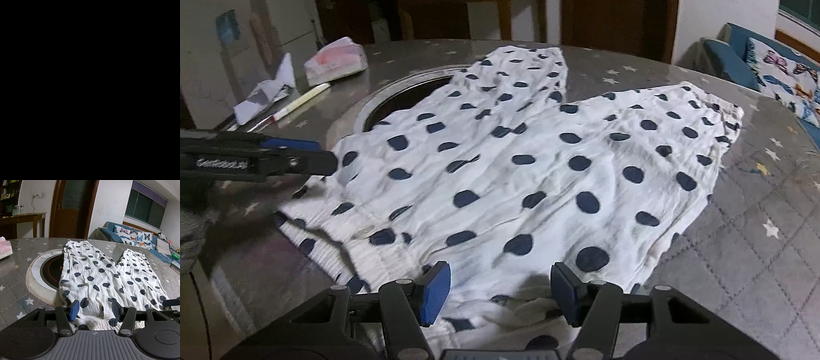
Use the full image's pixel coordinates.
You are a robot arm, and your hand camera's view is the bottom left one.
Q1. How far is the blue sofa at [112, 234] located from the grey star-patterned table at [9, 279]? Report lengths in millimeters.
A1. about 1621 millimeters

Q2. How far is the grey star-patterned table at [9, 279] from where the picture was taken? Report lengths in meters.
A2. about 0.222 meters

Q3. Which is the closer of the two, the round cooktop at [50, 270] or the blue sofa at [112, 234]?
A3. the round cooktop

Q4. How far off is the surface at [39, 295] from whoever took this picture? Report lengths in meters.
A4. about 0.205 meters

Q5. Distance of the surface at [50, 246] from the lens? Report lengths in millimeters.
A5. about 443 millimeters

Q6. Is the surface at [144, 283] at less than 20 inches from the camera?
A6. yes

